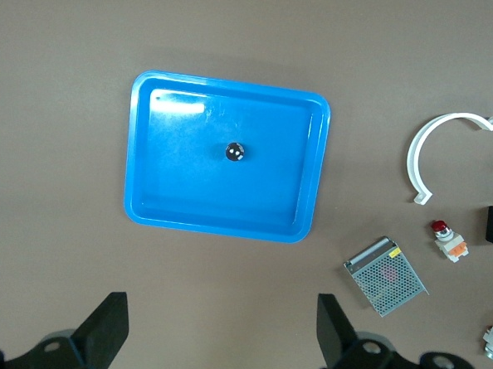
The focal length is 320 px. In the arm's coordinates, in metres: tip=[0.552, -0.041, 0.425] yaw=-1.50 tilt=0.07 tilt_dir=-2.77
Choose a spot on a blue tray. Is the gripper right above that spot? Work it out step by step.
Blue tray: at (185, 185)
Going straight down, the gripper lands at: (231, 186)
Offset right in the picture ≈ -0.085 m
Offset up in the picture ≈ 0.005 m
Picture right, in the arm's axes = (cos(yaw), sin(yaw)) = (cos(-1.50), sin(-1.50)) = (0.071, -0.997)
Picture up, in the arm's axes = (-sin(yaw), cos(yaw)) = (0.997, 0.071)
Move = offset right × picture right + offset up × picture up = -0.085 × (0.071, -0.997) + 0.005 × (0.997, 0.071) = (-0.001, 0.085) m
Goal = tip + move = (0.552, -0.041) + (-0.001, 0.085) = (0.551, 0.044) m
Distance to move = √((-0.001)² + 0.085²) = 0.085 m
Lined up (within 0.02 m)? 0.085 ≥ 0.02, so no
